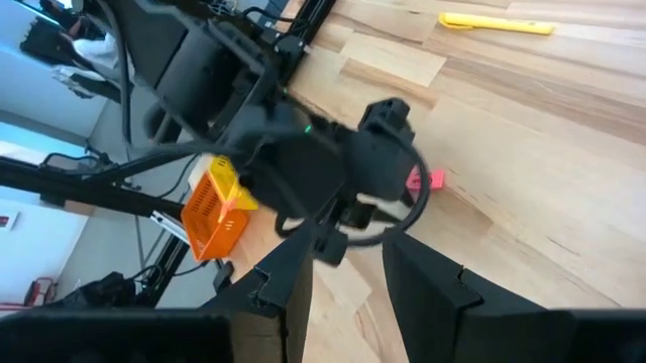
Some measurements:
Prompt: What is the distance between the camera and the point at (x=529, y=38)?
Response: 33.6 centimeters

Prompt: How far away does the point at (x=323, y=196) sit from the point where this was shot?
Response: 22.2 centimeters

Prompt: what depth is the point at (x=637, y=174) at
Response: 24.7 centimeters

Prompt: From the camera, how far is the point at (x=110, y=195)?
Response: 57.9 centimeters

